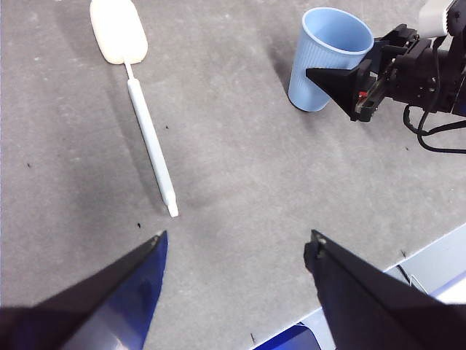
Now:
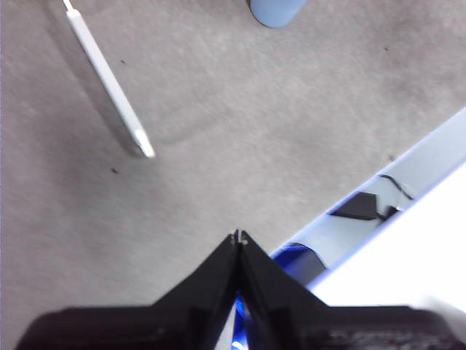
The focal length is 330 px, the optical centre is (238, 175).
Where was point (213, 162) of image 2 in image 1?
[232, 230]
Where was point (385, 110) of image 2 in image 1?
[401, 206]
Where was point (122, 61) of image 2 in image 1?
[167, 127]
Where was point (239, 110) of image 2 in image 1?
[263, 185]
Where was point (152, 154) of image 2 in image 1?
[177, 215]
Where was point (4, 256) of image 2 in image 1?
[22, 291]
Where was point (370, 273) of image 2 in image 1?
out of view
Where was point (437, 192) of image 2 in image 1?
[447, 296]
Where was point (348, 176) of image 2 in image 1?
hidden
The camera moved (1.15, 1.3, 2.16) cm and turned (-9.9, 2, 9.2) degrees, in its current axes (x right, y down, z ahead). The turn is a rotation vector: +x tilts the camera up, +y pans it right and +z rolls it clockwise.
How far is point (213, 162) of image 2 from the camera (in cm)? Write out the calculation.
Same point in image 1: (232, 230)
Lens distortion: small
Without the rotation = (232, 230) rotated by (9.9, -2, -9.2) degrees = (225, 174)
Parallax in x = 225 - 213 = 12 px
Pixels from centre = 225 - 238 = -13 px
Depth = (focal length · move right - pixels from centre · move ahead) / parallax = (330 · 1.15 - (-13) · 2.16) / 12 = (379.5 - (-28.08)) / 12 = 407.58 / 12 = 34.0 cm
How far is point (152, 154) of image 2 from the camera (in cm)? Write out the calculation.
Same point in image 1: (177, 215)
Lens distortion: small
Without the rotation = (177, 215) rotated by (9.9, -2, -9.2) degrees = (168, 168)
Parallax in x = 168 - 152 = 16 px
Pixels from centre = 168 - 238 = -70 px
Depth = (focal length · move right - pixels from centre · move ahead) / parallax = (330 · 1.15 - (-70) · 2.16) / 16 = (379.5 - (-151.2)) / 16 = 530.7 / 16 = 33.2 cm
